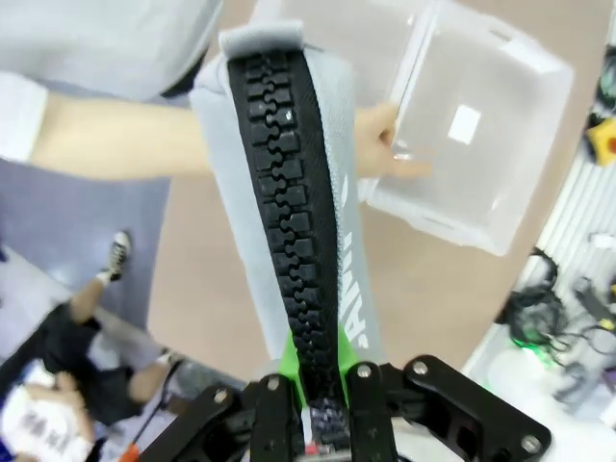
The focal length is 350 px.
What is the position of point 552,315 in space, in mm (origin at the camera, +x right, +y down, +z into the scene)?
(543, 175, 630)

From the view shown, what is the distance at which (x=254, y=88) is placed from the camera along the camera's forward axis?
99 mm

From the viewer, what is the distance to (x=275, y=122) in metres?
0.099

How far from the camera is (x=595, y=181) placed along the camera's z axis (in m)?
0.555

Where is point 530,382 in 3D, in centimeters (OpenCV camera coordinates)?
(46.1, 30.3, 57.8)

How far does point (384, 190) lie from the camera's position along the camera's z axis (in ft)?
1.626

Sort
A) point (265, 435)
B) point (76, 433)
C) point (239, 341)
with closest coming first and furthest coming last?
1. point (265, 435)
2. point (239, 341)
3. point (76, 433)

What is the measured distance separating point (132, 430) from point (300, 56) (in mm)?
2588

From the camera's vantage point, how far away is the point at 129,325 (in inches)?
69.71

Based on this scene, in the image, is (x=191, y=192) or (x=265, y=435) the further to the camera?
(x=191, y=192)

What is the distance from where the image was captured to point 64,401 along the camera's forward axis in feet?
4.038

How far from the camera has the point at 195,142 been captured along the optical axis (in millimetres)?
304

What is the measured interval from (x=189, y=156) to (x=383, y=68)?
0.300 meters

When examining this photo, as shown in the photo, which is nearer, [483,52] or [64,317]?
[483,52]

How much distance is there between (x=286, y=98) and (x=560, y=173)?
0.543m

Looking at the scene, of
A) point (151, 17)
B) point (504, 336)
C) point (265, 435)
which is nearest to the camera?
point (265, 435)

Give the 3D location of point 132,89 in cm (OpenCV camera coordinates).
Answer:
(-29.3, -24.3, 49.5)

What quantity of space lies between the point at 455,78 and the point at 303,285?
17.84 inches

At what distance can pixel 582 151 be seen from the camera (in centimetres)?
54.4

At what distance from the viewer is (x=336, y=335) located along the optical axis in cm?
12.1

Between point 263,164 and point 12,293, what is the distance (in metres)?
2.936

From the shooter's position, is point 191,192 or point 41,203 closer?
point 191,192

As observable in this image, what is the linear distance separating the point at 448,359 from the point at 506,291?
16.5 cm
